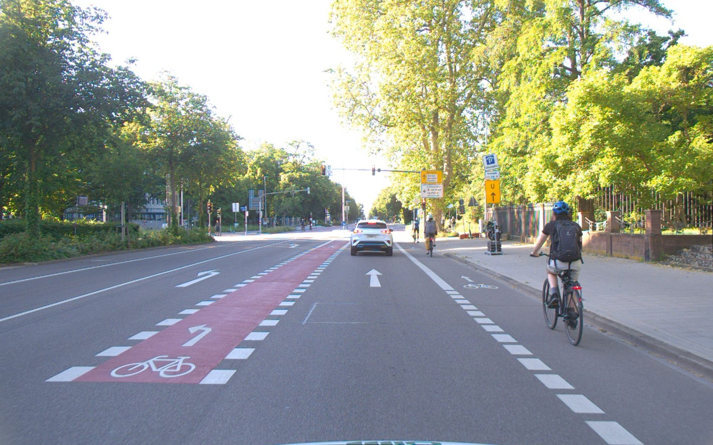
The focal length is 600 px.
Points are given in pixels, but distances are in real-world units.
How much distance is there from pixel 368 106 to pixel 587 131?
105 feet

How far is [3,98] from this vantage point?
2047 cm

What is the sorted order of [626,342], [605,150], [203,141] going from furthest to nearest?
[203,141]
[605,150]
[626,342]

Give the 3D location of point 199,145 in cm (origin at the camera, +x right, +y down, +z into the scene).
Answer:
(-1123, -481, 4131)

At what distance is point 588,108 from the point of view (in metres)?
22.8

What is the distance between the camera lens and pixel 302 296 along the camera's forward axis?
11682 millimetres

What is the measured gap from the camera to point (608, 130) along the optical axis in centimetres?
2057

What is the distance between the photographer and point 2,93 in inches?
807

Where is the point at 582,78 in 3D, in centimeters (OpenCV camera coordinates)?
(748, -456, 2034)

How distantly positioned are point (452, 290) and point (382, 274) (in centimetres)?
368

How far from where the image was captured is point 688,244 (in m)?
17.5

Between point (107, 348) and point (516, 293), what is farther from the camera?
point (516, 293)

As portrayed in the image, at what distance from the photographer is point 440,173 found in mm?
49462

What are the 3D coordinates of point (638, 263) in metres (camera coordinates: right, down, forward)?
(7.77, 1.20, 16.87)

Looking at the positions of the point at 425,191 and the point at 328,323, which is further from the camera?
the point at 425,191

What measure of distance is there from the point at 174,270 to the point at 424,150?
36004 millimetres

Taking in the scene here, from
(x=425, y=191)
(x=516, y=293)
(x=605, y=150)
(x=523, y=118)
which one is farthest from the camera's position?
(x=425, y=191)

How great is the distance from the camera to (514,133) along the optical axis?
30.8 meters

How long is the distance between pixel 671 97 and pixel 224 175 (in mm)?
32135

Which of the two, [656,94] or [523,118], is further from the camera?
[523,118]

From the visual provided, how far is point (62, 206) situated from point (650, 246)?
34.8 m

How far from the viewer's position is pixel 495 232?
3581cm

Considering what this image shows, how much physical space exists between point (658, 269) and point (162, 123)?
109ft
